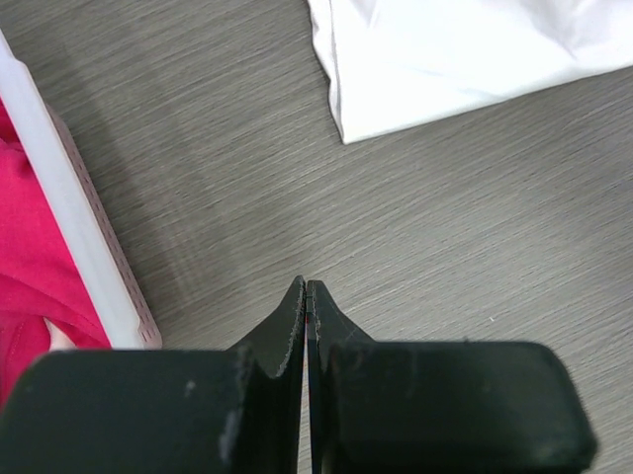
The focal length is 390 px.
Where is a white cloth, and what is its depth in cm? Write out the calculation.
Location: (407, 63)
Edges: (326, 71), (606, 71)
Size in the image = 606 − 326 = 280 px
True size ≈ 19.5 cm
Depth = focal length × true size ÷ size in the image = 390 × 19.5 ÷ 280 = 27.2 cm
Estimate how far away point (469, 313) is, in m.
0.281
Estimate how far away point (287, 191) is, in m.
0.284
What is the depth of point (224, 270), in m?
0.284
